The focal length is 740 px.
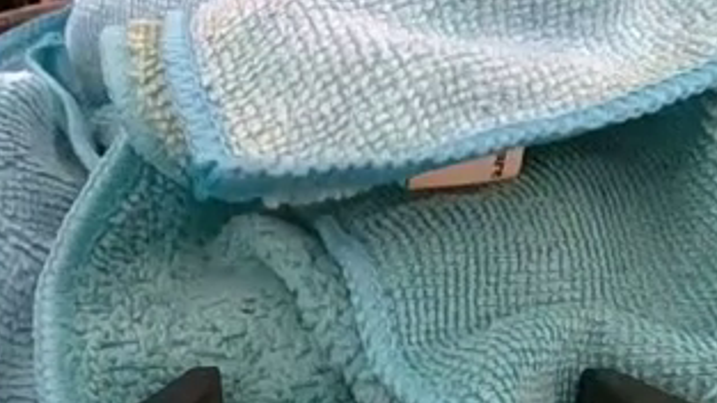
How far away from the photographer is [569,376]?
0.334 feet

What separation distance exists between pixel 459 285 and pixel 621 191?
0.103 feet

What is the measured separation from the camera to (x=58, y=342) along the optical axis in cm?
10.3

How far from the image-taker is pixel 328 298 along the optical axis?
101mm

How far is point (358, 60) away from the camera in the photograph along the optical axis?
0.103 meters

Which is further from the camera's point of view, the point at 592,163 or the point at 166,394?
the point at 592,163

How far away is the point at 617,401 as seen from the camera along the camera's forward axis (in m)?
0.092

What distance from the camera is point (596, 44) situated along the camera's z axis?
113mm

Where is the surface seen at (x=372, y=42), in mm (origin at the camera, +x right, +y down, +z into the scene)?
(2, -21, 105)

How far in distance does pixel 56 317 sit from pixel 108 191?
0.77 inches

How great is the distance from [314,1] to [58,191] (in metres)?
0.070

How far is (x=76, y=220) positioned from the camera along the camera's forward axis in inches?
4.16

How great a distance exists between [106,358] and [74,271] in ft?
0.045

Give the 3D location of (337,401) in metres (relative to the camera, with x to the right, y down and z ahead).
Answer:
(-0.003, 0.028, 0.102)

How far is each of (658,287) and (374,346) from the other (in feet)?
0.151

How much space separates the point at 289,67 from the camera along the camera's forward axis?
4.04 inches

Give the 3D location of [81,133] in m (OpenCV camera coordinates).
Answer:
(-0.058, -0.014, 0.155)

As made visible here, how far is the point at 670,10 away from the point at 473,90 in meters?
0.036

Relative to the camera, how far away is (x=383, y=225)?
0.350ft
